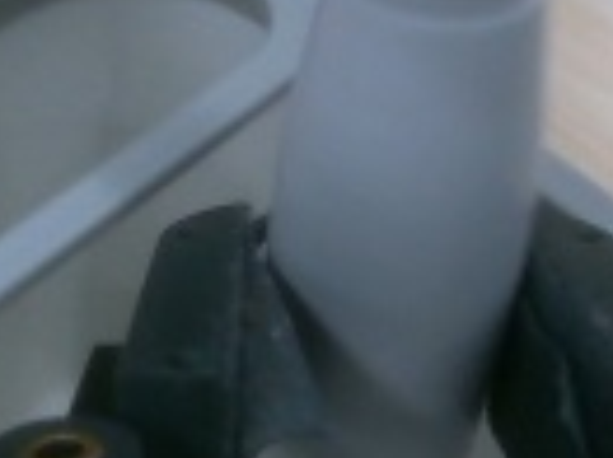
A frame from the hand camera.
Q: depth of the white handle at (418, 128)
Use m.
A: about 0.081 meters
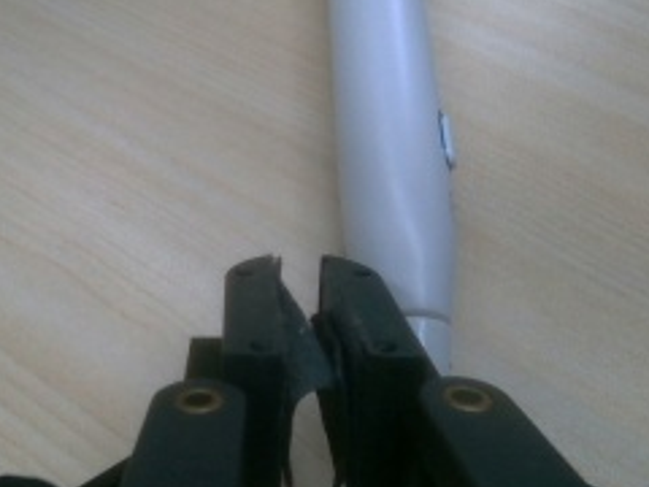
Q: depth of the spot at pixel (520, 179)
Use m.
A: about 0.159 meters
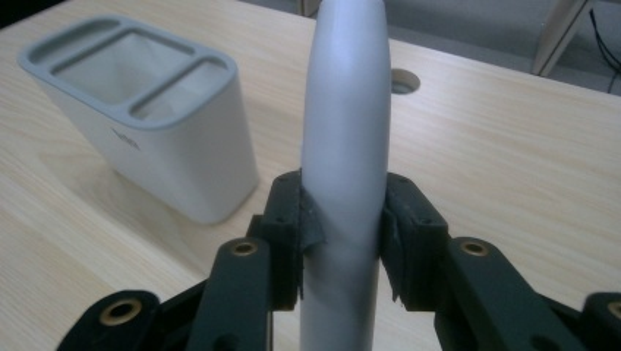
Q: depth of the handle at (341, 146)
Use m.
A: about 0.083 meters
